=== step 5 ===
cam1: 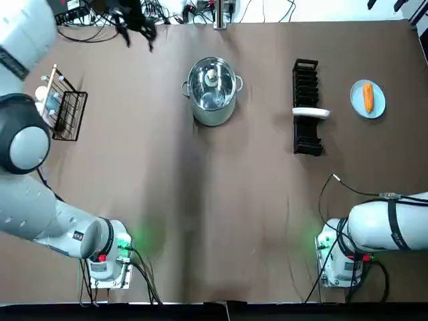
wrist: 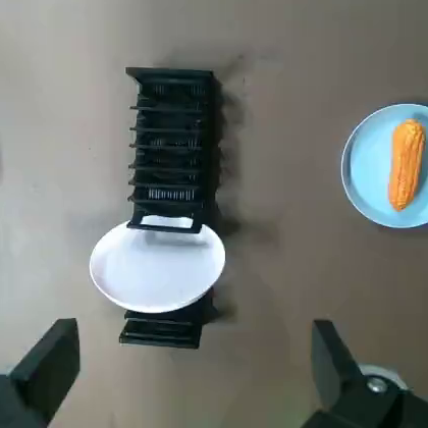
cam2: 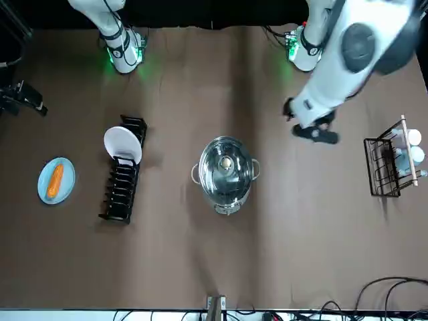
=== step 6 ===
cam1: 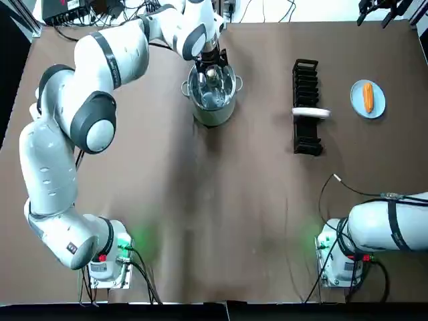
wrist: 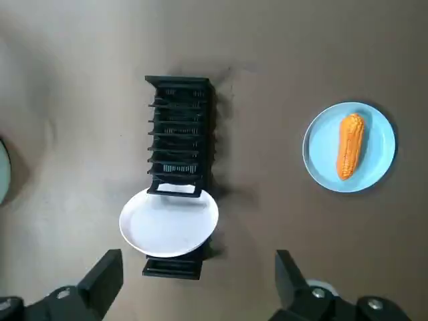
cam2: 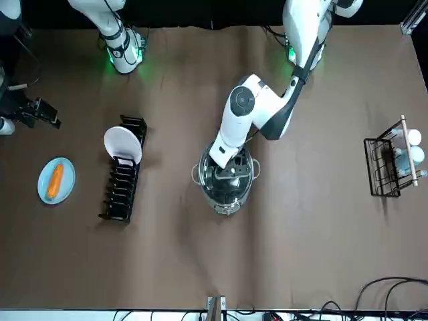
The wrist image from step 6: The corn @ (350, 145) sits 19.8 in from the camera.
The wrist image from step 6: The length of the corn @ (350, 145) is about 5.1 in.
